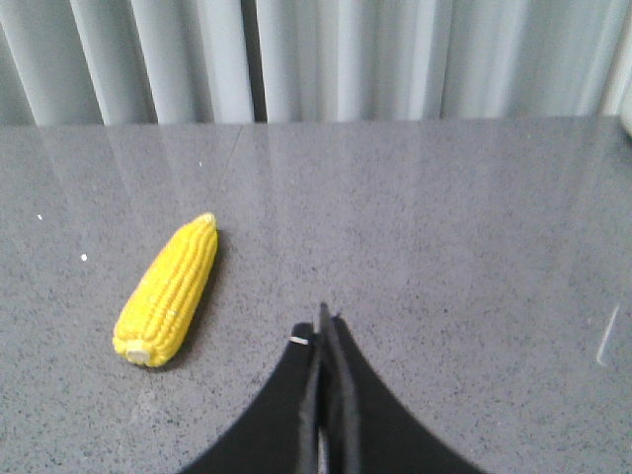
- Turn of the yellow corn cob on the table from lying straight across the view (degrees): 80 deg
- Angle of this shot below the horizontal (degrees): 36 deg
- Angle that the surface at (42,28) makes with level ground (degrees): 88 deg
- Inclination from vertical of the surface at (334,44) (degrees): 2 deg
